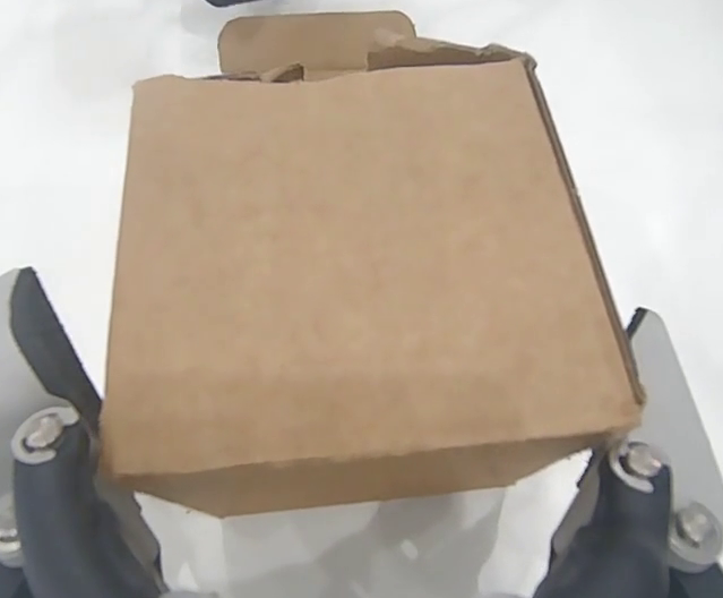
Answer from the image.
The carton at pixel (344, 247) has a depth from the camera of 0.09 m.
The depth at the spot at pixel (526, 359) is 0.08 m.
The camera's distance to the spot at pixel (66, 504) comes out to 0.07 m.
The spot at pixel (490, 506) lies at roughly 0.15 m from the camera.
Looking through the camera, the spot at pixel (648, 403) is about 0.09 m away.
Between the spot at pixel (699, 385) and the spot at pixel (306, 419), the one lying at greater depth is the spot at pixel (699, 385).
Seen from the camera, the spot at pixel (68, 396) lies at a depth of 0.08 m.
